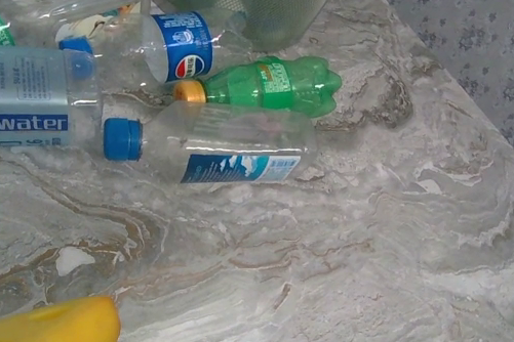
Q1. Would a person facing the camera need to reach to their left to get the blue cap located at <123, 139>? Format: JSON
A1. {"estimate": "no"}

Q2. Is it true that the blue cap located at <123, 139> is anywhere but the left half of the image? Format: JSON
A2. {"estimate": "no"}

